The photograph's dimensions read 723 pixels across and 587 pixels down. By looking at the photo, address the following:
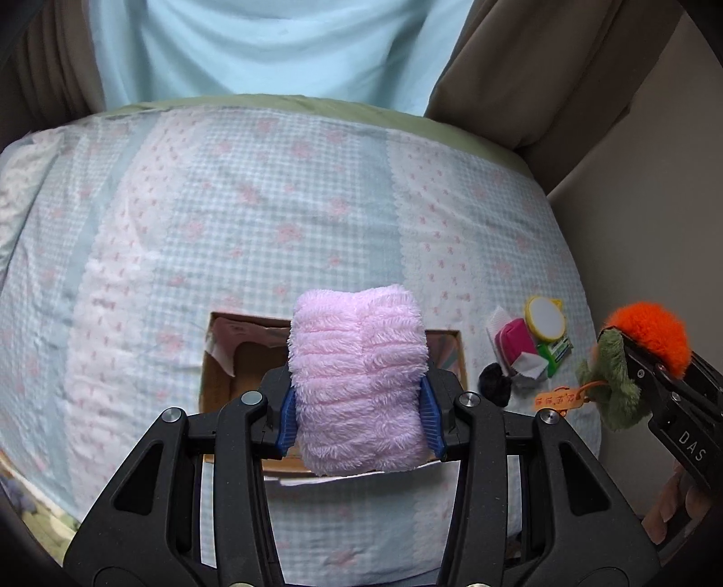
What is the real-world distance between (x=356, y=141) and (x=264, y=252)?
13.34 inches

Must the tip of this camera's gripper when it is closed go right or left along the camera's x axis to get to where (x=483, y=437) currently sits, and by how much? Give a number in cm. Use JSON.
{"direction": "right", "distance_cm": 3.2}

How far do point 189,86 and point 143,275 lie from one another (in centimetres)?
79.9

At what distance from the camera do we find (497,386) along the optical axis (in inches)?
15.55

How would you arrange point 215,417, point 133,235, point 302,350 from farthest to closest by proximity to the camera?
1. point 133,235
2. point 302,350
3. point 215,417

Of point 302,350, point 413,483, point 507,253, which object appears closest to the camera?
point 302,350

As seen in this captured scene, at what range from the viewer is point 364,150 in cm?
57.6

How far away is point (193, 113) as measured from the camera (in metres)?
0.51

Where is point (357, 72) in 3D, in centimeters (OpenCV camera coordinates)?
(-1.5, -68.5, 75.5)

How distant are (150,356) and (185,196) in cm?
29.6

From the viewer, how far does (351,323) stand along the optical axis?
0.10 meters

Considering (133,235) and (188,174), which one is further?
(188,174)

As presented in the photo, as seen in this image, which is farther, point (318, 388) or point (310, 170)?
point (310, 170)

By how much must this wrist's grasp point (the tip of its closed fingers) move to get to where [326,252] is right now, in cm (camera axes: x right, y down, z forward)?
(-6.0, -7.5, 32.9)

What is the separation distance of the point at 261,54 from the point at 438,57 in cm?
57.0

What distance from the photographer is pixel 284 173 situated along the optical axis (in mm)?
503

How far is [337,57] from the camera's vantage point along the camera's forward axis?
690 mm

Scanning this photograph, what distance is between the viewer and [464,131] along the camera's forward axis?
2.428 feet

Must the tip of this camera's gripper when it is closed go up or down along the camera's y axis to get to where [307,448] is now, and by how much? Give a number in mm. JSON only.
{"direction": "down", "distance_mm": 22}

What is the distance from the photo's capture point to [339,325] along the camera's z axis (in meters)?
0.10

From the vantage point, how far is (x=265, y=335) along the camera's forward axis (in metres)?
0.33

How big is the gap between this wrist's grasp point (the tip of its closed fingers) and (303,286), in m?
0.31

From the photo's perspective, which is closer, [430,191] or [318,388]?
[318,388]

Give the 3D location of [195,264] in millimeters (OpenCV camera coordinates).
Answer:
(-269, -19, 392)

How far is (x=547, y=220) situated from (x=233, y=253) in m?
0.79

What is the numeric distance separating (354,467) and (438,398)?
3.6 cm

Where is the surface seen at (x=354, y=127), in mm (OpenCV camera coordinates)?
(-17, -356, 599)
